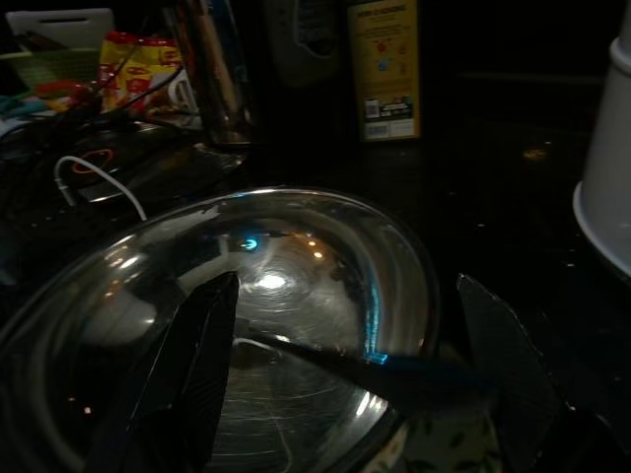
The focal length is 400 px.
Of the two, the spot at pixel x=150, y=327 and the spot at pixel x=520, y=394, which is closest to the camera? Checking the spot at pixel x=150, y=327 against the spot at pixel x=520, y=394, the one with less depth is the spot at pixel x=520, y=394.
Of the two, the spot at pixel x=366, y=153 and the spot at pixel x=18, y=312, which is closest to the camera? Checking the spot at pixel x=366, y=153 against the spot at pixel x=18, y=312, the one with less depth is the spot at pixel x=18, y=312.
Of the two, the spot at pixel x=136, y=281 and the spot at pixel x=181, y=173, which is closest to the camera? Checking the spot at pixel x=136, y=281 against the spot at pixel x=181, y=173, the one with less depth is the spot at pixel x=136, y=281.
